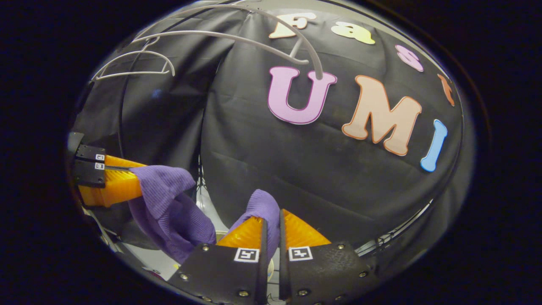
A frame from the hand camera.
Does pixel (181, 108) fall at a range of less than 0.98 m from the camera?
A: Yes
B: No
A
How far is pixel (293, 95) from where the picture was taken?
A: 0.484 m
B: 0.726 m
C: 1.632 m
D: 1.088 m
A
How far is pixel (342, 158) from where the picture was taken?
A: 0.484 m
B: 0.974 m
C: 1.962 m
A
Does pixel (335, 157) appear deeper in the image than pixel (183, 164)?
A: Yes
B: No
B
